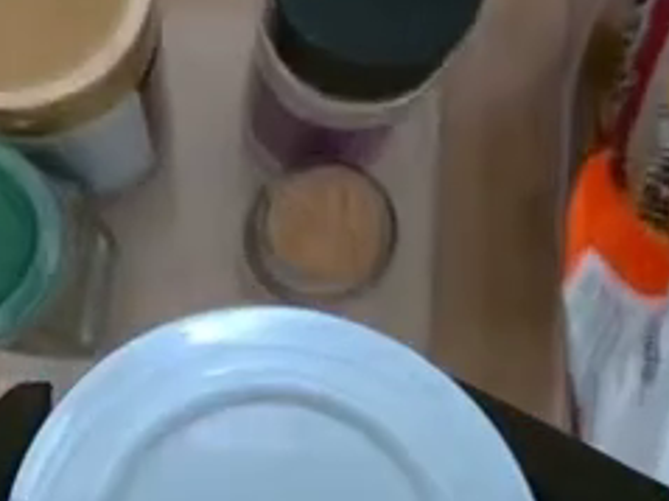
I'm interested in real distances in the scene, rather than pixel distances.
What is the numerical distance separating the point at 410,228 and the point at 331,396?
23.0 centimetres

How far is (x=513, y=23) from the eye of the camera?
319mm

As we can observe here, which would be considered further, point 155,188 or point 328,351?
point 155,188

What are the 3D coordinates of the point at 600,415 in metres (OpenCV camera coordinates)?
(0.057, 0.037, 0.216)

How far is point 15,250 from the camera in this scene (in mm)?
179

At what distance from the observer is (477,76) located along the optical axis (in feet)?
1.032

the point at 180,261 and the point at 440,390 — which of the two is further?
the point at 180,261

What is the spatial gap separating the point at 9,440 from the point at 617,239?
0.557ft

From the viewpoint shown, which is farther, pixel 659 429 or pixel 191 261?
pixel 191 261

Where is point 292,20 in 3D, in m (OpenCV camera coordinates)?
(-0.009, -0.047, 0.189)

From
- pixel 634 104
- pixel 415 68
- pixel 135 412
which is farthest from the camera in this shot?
pixel 634 104

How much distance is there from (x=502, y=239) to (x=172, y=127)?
11.3 centimetres

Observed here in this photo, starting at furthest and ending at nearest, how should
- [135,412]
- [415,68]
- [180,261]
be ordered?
[180,261], [415,68], [135,412]

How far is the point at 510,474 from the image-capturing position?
0.080m

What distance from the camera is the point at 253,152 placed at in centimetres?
29.2

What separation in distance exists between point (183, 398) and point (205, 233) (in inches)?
8.80

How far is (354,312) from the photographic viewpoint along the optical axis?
298 millimetres

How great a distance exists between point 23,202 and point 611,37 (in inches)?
6.02

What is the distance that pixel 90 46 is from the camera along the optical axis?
7.22 inches

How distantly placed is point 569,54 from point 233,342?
267 mm

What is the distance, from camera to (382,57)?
189 mm

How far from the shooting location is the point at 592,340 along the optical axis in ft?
0.711

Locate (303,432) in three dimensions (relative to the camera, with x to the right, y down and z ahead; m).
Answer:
(-0.003, 0.015, 0.075)
